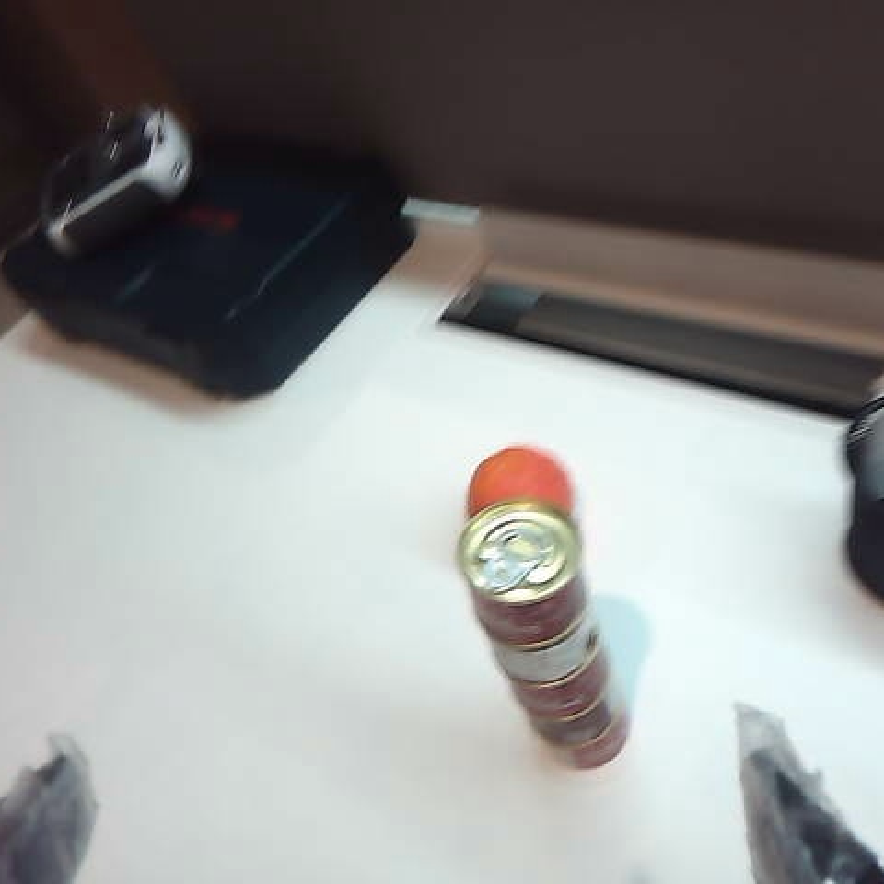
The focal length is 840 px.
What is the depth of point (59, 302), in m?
0.824
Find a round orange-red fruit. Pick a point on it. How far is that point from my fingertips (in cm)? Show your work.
Where the fingertips would meet: at (411, 765), depth: about 9.6 cm
Round orange-red fruit: at (522, 470), depth: about 53.3 cm
Forward = object depth - fingertip depth = 53.3 - 9.6 = 43.7 cm
Right of the fingertips: about 3.0 cm
Down from the fingertips: about -1.7 cm
Straight-line distance = sqrt(forward^2 + right^2 + down^2) = sqrt(43.7^2 + 3.0^2 + (-1.7)^2) = 43.8 cm
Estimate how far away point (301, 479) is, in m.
0.680
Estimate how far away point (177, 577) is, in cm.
64.6
